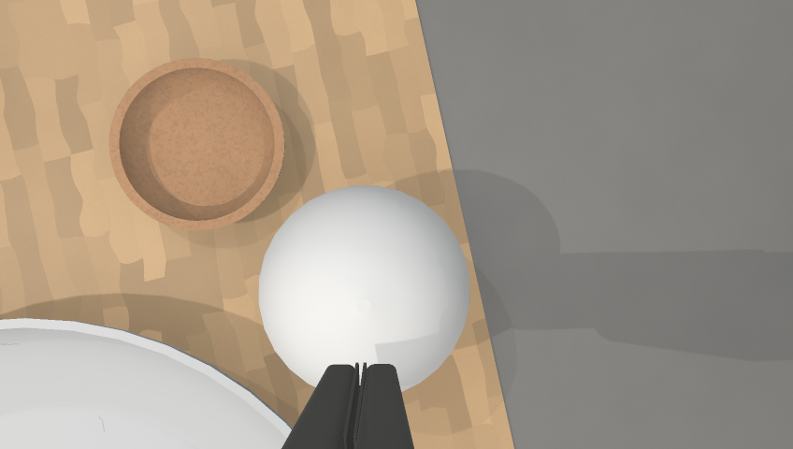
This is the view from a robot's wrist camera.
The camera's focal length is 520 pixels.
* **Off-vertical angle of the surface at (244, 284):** 90°
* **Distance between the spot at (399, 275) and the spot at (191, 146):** 10.5 cm
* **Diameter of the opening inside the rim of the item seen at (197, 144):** 5.4 cm
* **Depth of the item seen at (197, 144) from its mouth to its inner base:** 0.9 cm
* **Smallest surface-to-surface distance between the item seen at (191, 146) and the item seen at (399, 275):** 1.8 cm
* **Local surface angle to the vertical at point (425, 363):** 41°
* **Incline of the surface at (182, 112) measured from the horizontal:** 0°
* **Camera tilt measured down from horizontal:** 87°
